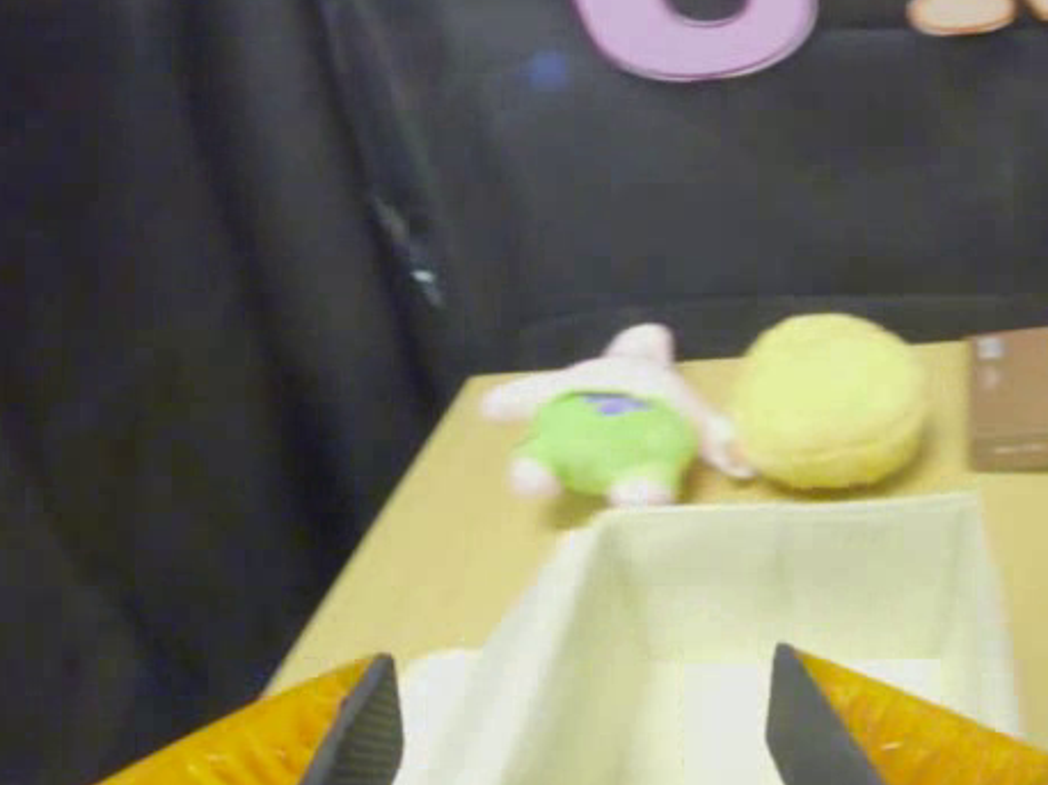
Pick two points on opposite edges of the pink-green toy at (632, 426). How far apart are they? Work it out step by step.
Actual span ≈ 17.7 cm
Edge pixels: (508, 479), (700, 398)
Span in the image = √((700 - 508)² + (479 - 398)²) = 208 px
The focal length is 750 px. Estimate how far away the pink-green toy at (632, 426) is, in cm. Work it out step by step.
Distance = focal length · actual span / span in the image = 750 · 17.7 / 208 = 63.8 cm
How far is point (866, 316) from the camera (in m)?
0.952
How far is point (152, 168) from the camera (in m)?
0.642
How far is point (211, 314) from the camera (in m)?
0.727
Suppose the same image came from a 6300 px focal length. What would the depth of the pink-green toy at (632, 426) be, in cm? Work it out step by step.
Distance = focal length · actual span / span in the image = 6300 · 17.7 / 208 = 536.1 cm
